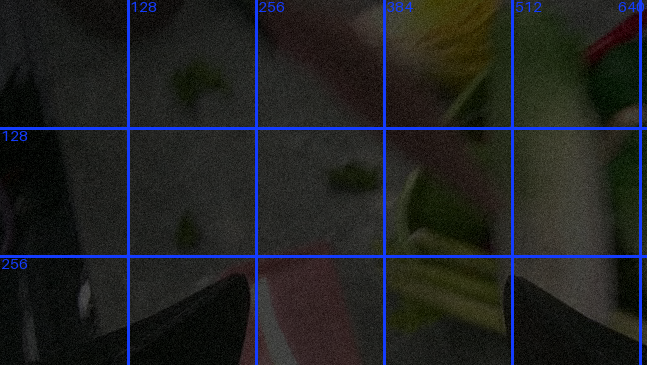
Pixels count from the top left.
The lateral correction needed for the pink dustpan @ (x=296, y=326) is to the left.
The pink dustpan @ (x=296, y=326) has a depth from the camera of 48.2 cm.
